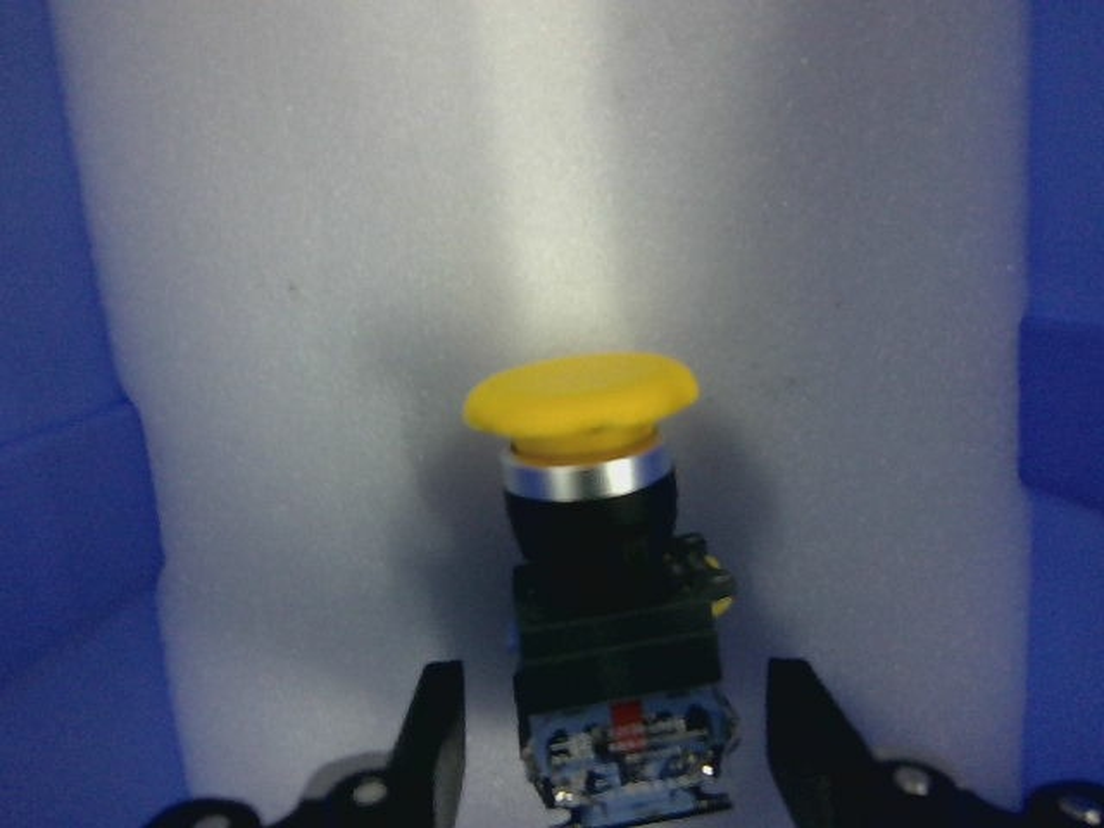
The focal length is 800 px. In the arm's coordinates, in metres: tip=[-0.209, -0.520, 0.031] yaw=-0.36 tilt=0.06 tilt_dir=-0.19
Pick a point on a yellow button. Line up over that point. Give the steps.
Yellow button: at (573, 409)
Going straight down, the gripper lands at: (614, 702)
Offset right in the image ≈ -0.008 m
Offset up in the image ≈ 0.061 m
Image right, in the arm's axes = (cos(yaw), sin(yaw)) = (cos(-0.36), sin(-0.36)) = (0.936, -0.352)
Image up, in the arm's axes = (-sin(yaw), cos(yaw)) = (0.352, 0.936)
Move = offset right · image right + offset up · image up = -0.008 · (0.936, -0.352) + 0.061 · (0.352, 0.936) = (0.014, 0.060) m
Goal = tip + move = (-0.209, -0.520) + (0.014, 0.060) = (-0.195, -0.460) m
Length of the move = √(0.014² + 0.060²) = 0.062 m
Already lined up (within 0.02 m)? 0.062 ≥ 0.02, so no
